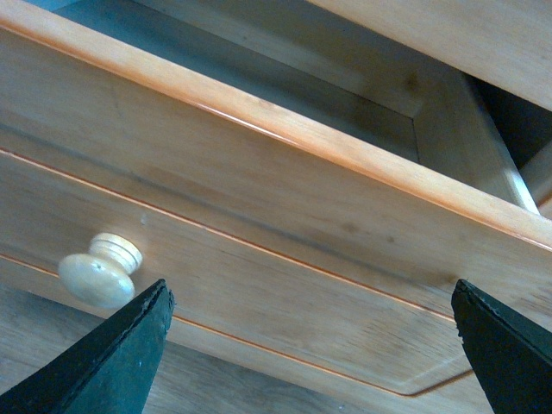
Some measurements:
Would you say the knob at (100, 270) is less than 1 inch from the gripper's fingertips? -> No
Q: fingertip offset to the drawer at (302, 242) in gripper frame in inches? -> 0.0 inches left, 0.5 inches up, 0.2 inches forward
